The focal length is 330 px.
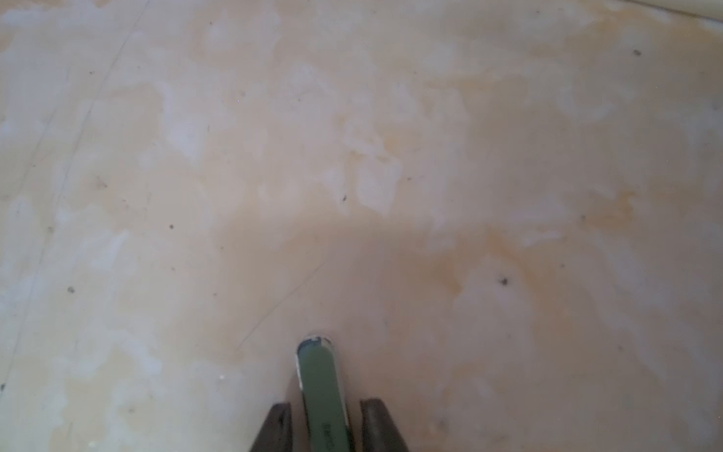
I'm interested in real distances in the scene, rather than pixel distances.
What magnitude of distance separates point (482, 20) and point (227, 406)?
14.4 centimetres

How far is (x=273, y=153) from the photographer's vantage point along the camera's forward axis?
108 mm

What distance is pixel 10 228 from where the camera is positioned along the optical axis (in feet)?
0.313

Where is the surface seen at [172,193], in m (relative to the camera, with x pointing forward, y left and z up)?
(0.102, 0.063, 0.010)

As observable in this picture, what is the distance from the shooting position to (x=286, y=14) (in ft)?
0.379

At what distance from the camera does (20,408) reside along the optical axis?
0.087 metres

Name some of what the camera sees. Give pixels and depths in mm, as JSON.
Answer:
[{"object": "nail clipper", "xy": [326, 412], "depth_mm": 91}]

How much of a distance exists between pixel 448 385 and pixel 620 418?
0.166 feet

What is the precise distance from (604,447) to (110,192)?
0.170m

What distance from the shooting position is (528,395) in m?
0.103

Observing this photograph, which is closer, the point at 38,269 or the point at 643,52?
the point at 38,269

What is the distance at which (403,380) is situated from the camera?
10.0cm

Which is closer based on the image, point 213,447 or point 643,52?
point 213,447

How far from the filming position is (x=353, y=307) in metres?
0.102

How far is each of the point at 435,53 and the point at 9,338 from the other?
16.5 cm

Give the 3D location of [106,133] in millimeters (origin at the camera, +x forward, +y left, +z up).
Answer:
(103, 87, 29)

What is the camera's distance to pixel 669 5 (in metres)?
0.126
